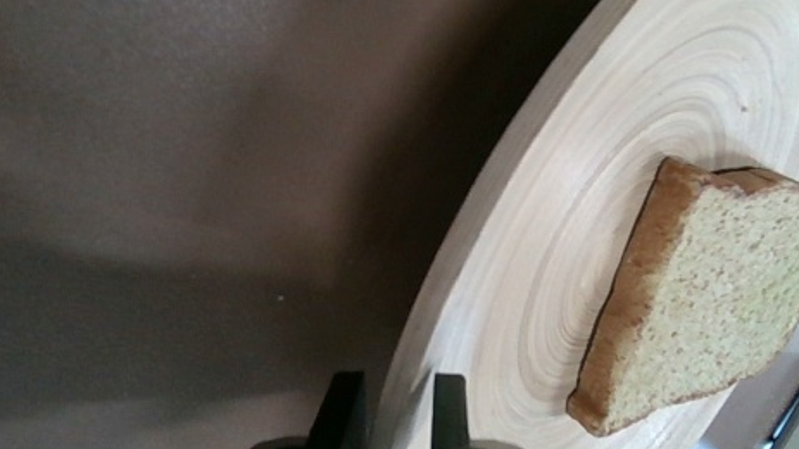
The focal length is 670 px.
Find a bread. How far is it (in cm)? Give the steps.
Position in the image: (711, 297)
Endpoints: (663, 409), (761, 167)
Apparent span = √((761 - 663)² + (409 - 167)²) = 261 px
Real span ≈ 11.6 cm
Distance = focal length · real span / apparent span = 670 · 11.6 / 261 = 29.8 cm
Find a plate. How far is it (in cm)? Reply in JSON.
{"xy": [694, 92], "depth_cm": 23.3}
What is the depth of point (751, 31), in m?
0.227
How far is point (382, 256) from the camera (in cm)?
18.2
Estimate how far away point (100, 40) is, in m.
0.107
